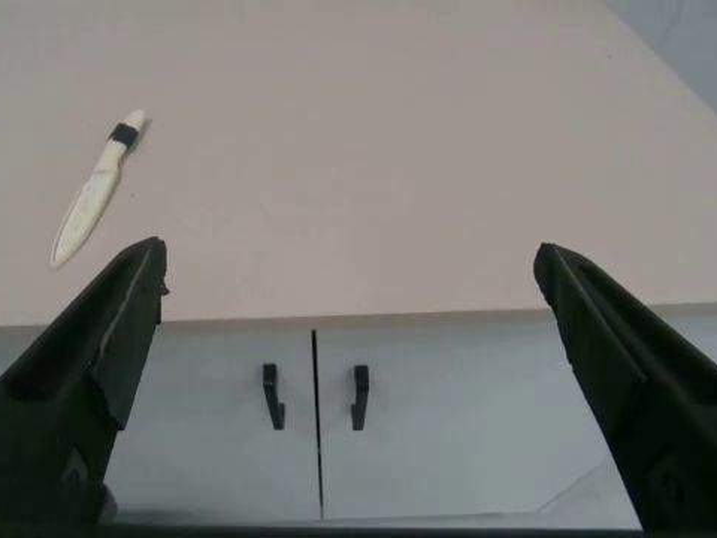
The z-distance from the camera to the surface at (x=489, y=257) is 16.8 inches.
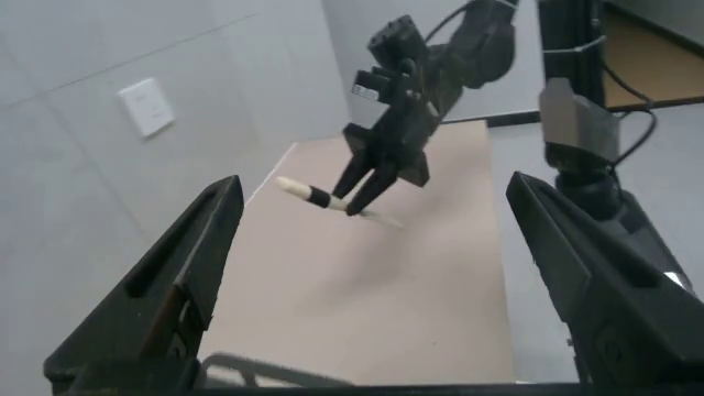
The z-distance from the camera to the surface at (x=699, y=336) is 2.6 inches.
